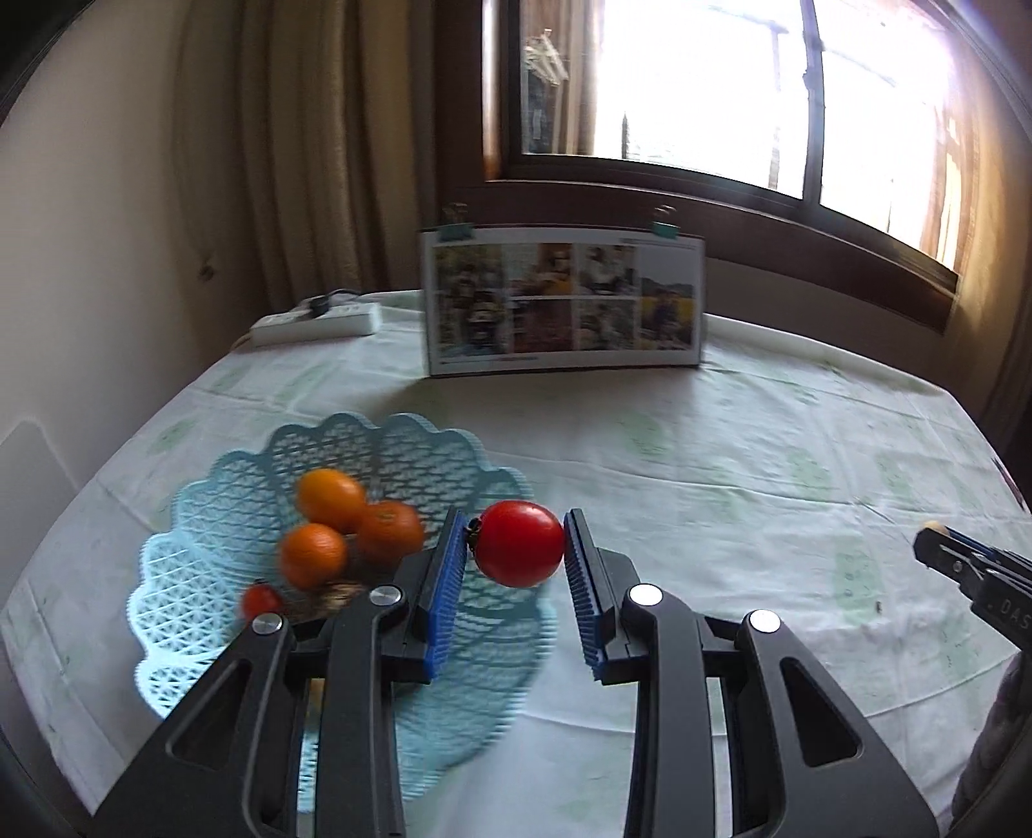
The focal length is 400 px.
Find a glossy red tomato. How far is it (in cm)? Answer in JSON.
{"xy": [520, 545], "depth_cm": 11.5}
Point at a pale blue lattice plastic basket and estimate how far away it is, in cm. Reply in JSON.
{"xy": [213, 619], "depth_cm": 15.1}
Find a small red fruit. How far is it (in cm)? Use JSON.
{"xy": [262, 601], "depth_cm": 15.9}
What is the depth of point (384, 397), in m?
0.351
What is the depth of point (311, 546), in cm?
17.2
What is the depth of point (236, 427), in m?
0.315
